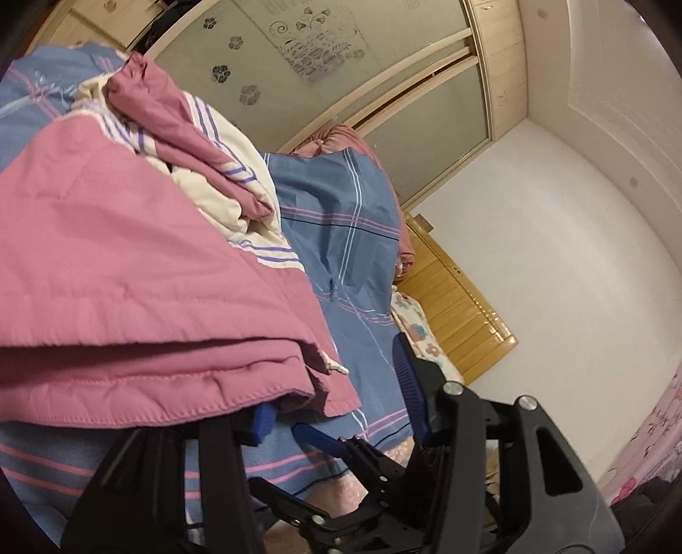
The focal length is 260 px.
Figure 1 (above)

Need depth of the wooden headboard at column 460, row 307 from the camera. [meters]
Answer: 1.43 m
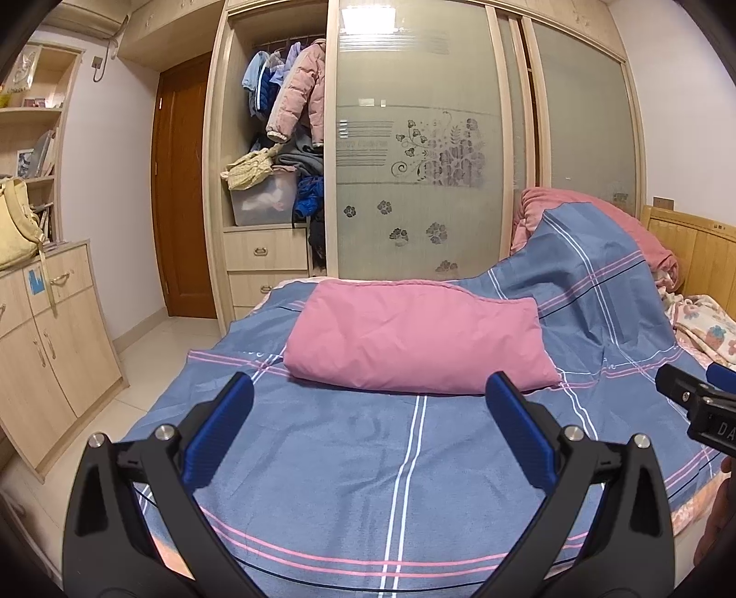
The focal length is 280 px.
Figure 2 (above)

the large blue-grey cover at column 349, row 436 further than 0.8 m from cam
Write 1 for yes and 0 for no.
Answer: 0
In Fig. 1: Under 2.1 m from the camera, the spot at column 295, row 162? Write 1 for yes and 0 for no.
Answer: 1
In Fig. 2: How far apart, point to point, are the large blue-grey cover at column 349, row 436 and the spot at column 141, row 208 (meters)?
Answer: 2.26 m
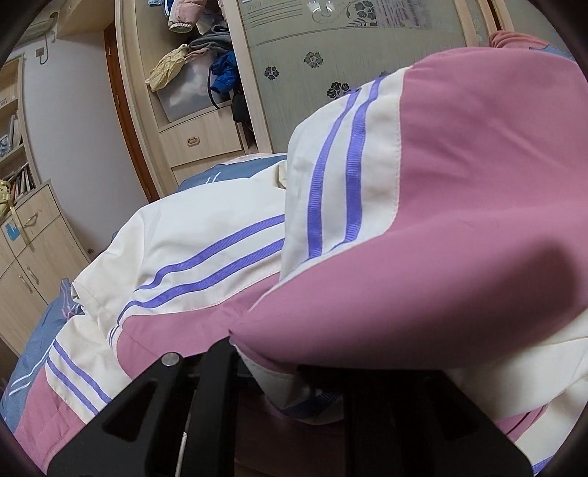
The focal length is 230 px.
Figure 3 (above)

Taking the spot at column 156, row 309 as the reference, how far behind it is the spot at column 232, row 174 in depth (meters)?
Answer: 0.37 m
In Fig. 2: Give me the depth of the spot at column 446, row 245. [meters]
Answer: 1.21 m
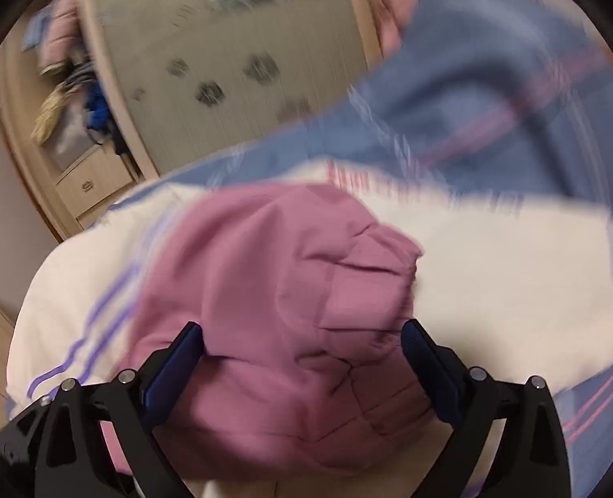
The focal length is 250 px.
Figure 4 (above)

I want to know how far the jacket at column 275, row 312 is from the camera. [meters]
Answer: 0.11 m
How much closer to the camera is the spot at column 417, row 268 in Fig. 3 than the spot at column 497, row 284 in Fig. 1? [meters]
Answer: 1.44 m
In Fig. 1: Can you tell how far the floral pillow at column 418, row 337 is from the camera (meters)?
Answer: 1.11 m
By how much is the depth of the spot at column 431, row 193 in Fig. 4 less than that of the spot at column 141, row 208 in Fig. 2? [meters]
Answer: 1.33 m
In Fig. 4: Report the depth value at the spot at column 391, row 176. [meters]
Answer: 0.31 m
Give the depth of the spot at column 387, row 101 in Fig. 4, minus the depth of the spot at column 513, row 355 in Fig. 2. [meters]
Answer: -0.11 m
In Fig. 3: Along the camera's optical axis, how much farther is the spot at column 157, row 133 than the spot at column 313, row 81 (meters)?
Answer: 0.30 m
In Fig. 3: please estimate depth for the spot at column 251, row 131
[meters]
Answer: 0.82 m
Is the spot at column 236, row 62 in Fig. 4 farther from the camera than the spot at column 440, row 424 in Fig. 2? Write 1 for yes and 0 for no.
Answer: 1
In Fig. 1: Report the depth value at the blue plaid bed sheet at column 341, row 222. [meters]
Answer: 0.83 m
